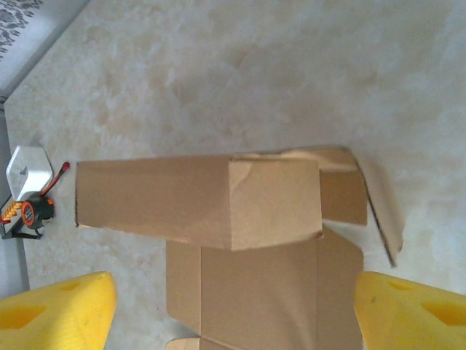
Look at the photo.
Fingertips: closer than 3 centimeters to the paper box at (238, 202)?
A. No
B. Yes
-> A
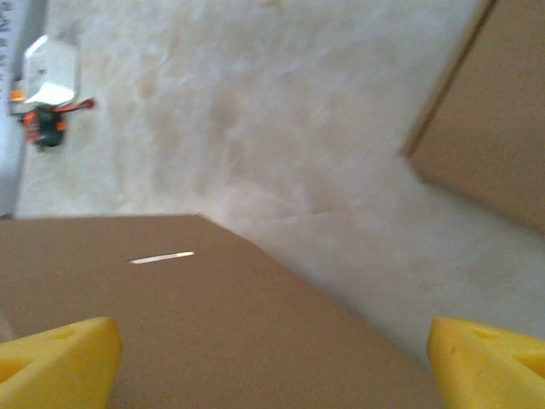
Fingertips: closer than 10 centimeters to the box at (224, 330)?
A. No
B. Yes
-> B
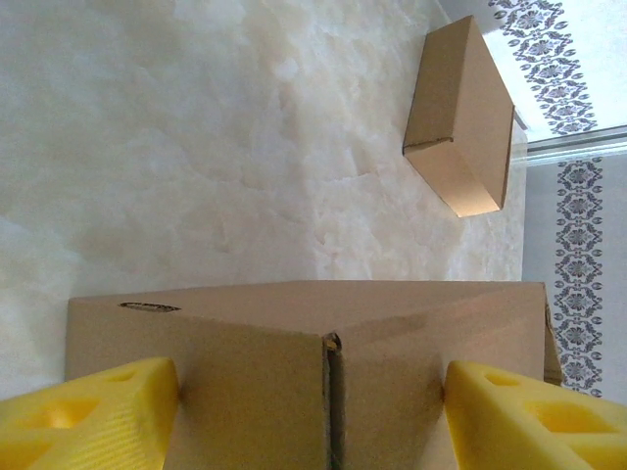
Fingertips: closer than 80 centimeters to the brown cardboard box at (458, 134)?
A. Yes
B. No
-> A
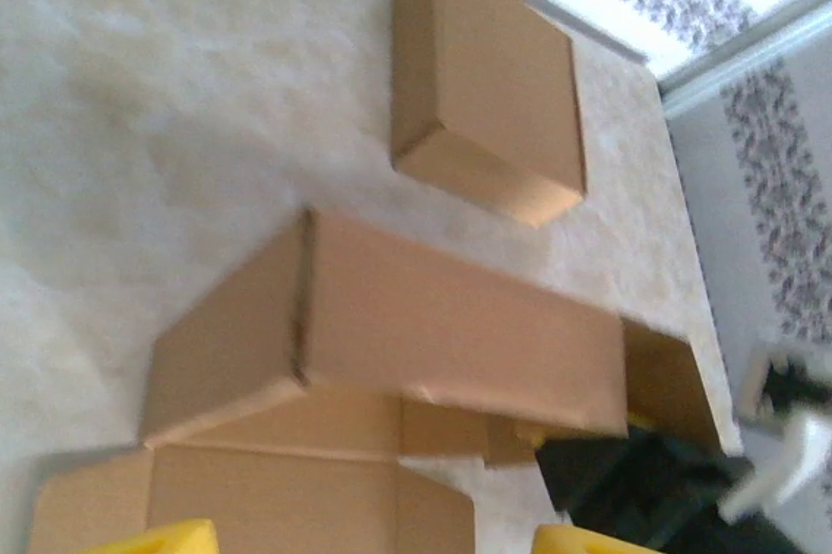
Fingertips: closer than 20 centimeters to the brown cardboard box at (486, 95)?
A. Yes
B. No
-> B
